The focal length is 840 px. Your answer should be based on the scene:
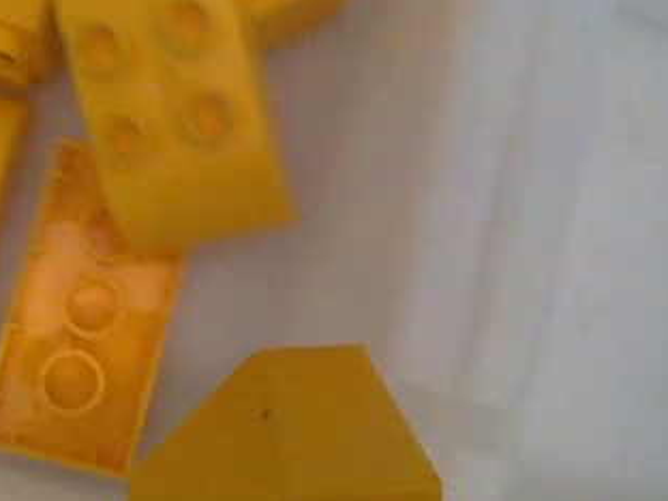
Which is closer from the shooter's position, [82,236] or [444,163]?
[444,163]

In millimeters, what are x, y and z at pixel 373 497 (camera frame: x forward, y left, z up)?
(70, -3, -20)

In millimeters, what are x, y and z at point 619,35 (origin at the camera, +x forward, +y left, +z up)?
(212, -68, 52)

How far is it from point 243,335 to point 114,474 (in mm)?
42

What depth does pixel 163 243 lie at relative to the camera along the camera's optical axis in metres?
0.156

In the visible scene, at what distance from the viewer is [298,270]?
0.622ft

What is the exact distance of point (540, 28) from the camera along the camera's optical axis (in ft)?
0.419

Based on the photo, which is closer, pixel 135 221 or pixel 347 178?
pixel 135 221

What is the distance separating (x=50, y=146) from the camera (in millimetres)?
176

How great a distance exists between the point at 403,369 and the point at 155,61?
70 millimetres

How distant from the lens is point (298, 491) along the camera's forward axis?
2.75 inches

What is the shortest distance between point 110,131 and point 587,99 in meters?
0.079

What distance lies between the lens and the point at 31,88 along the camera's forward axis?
0.175 metres

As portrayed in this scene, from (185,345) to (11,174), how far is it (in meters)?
0.052

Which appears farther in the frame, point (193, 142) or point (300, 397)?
point (193, 142)

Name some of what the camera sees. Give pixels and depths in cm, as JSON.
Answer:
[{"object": "yellow brick", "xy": [277, 491], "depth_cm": 7.1}]

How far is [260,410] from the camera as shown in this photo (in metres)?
0.080

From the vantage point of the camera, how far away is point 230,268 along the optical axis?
7.32 inches
